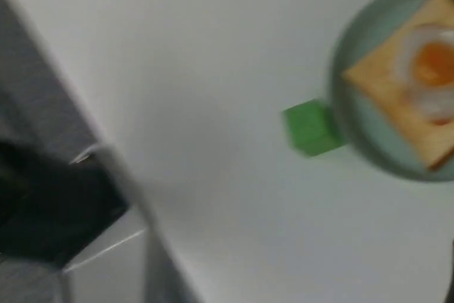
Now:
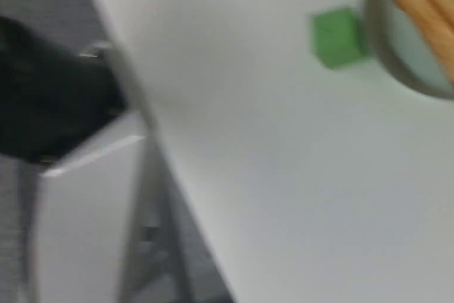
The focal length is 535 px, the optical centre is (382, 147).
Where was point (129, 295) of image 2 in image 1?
out of view
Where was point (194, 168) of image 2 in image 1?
[203, 259]
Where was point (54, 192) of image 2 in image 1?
[71, 288]
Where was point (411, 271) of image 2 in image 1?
out of view
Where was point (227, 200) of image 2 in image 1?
[235, 289]
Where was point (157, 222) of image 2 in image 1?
out of view
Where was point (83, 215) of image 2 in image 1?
out of view
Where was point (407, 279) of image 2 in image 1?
out of view
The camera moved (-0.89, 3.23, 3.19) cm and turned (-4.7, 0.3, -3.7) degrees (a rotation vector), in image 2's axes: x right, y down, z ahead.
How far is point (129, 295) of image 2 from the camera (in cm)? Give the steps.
In image 1: out of view, so can't triangulate
Depth by eye ≈ 52.7 cm
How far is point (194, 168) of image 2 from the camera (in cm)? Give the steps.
In image 1: (203, 259)
Lens distortion: small
With the camera's turn undone = (203, 259) rotated by (4.7, -0.3, 3.7) degrees = (197, 202)
Disparity in y = 202 - 168 = 34 px
Pixels from centre = 202 - 147 = 55 px
Depth = (focal length · move down - pixels from centre · move ahead) / disparity = (535 · 3.23 - 55 · 3.19) / 34 = (1728.05 - 175.45) / 34 = 1552.6 / 34 = 45.7 cm
